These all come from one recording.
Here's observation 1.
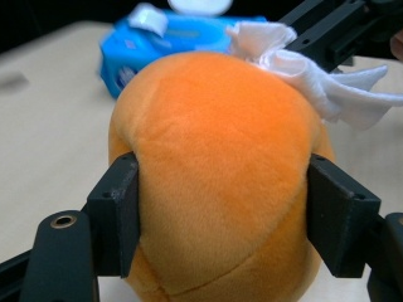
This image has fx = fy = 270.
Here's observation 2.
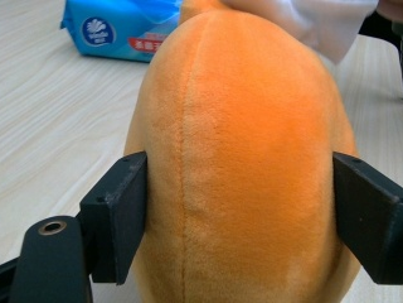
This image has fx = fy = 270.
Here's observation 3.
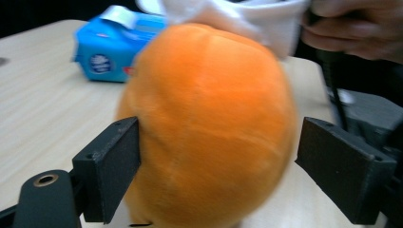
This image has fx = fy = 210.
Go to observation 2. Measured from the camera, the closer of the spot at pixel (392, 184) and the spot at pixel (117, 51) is the spot at pixel (392, 184).
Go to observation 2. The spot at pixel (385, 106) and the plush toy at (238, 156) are 26.3 centimeters apart.
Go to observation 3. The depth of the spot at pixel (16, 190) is 16.8 centimeters.
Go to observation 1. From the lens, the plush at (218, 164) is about 7.6 centimeters away.
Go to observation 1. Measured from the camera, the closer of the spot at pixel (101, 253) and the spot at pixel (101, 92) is the spot at pixel (101, 253).
